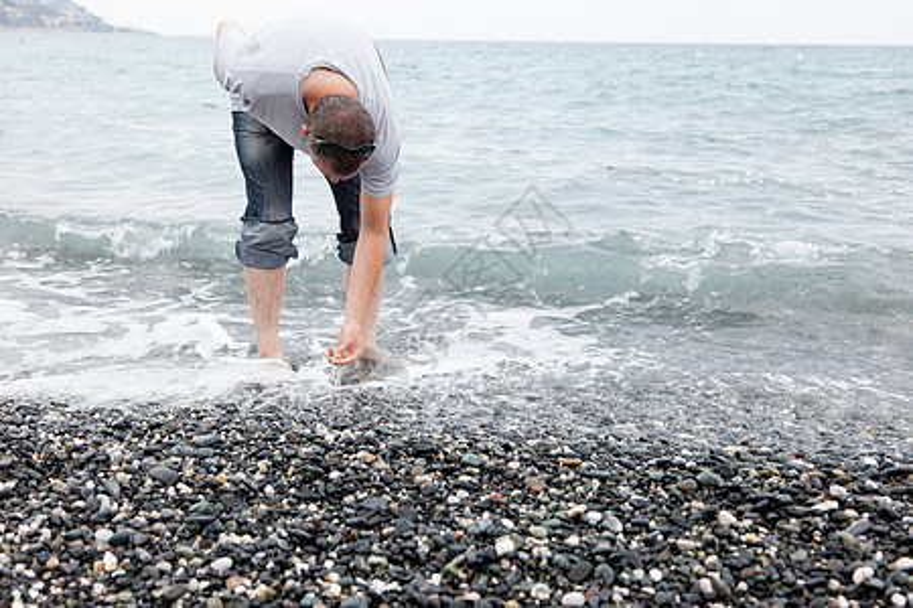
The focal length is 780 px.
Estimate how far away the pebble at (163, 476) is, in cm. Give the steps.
Endpoints: (149, 469), (178, 480)
Actual size ≈ 12.5 cm
Size in the image = √((178 - 149)² + (480 - 469)²) = 31 px
Distance = focal length × actual size / size in the image = 780 × 12.5 / 31 = 314.5 cm
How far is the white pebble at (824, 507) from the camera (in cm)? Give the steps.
Endpoints: (811, 509), (838, 503)
Actual size ≈ 10.9 cm
Size in the image = √((838 - 811)² + (509 - 503)²) = 28 px
Distance = focal length × actual size / size in the image = 780 × 10.9 / 28 = 303.6 cm
